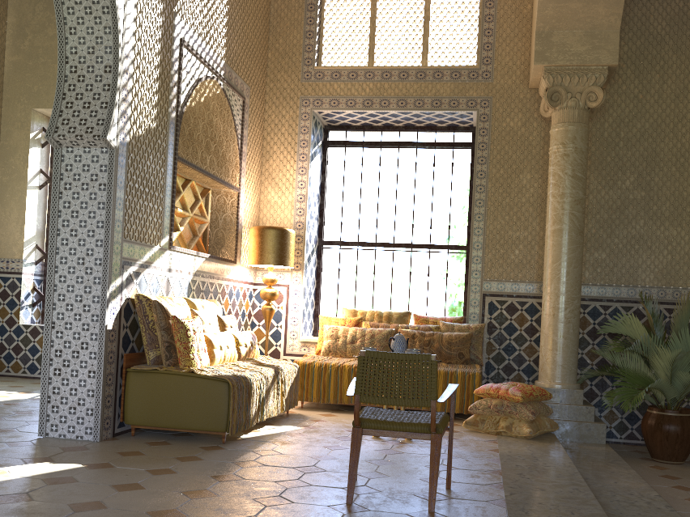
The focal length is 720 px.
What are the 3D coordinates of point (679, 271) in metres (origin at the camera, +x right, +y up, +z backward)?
(5.31, -0.20, -11.24)

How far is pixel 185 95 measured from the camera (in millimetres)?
9492

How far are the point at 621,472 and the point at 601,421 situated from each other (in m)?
2.32

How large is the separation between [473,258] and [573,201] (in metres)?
1.91

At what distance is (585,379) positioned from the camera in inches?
423

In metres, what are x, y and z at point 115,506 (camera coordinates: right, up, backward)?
(-1.66, -1.80, -5.13)

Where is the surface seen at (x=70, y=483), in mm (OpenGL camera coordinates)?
(-2213, -1812, -5727)

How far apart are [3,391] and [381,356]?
7966mm

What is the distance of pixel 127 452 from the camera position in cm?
703

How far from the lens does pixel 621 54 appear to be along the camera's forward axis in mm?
11705

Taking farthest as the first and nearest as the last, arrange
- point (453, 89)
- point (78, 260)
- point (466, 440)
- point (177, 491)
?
point (453, 89) > point (466, 440) > point (78, 260) > point (177, 491)

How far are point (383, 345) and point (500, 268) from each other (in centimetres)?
235

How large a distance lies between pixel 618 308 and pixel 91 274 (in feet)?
26.2

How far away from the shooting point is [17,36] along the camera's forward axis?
13808mm

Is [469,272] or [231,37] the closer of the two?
[231,37]

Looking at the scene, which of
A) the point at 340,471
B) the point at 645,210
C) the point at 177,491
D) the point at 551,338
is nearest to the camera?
the point at 177,491

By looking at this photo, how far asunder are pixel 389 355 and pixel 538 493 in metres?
1.94

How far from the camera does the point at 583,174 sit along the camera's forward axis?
1083 centimetres

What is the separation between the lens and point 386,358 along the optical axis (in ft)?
18.3

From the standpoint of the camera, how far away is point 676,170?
37.3ft

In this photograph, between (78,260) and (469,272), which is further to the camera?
(469,272)

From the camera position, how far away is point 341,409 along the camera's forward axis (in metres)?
11.0

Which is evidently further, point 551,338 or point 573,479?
point 551,338
